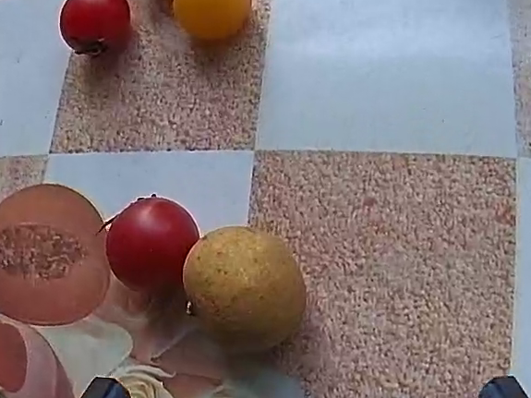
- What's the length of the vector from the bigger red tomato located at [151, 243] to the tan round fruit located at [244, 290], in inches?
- about 1 inch
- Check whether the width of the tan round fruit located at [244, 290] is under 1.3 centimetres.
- no
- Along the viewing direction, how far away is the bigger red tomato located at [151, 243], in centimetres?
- about 13 centimetres
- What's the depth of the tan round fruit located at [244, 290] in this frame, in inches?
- about 5 inches
